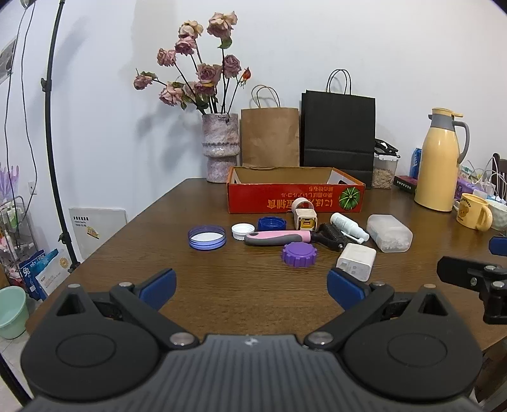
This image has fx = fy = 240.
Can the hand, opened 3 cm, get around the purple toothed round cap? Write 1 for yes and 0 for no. 0
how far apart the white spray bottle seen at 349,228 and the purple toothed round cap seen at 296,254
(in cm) 14.4 cm
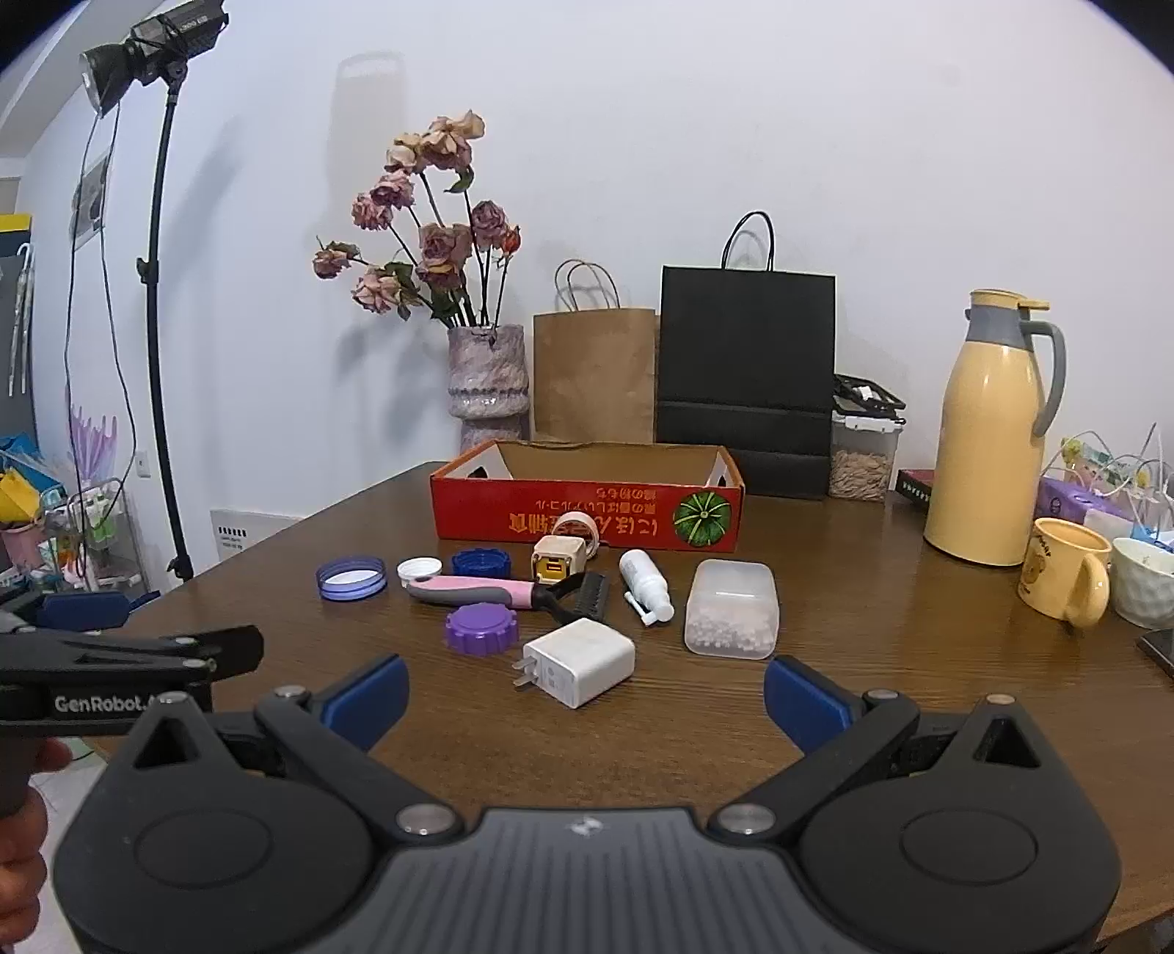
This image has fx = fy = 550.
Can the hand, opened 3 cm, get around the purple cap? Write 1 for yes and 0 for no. 0
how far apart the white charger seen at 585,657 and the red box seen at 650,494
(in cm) 25.3 cm
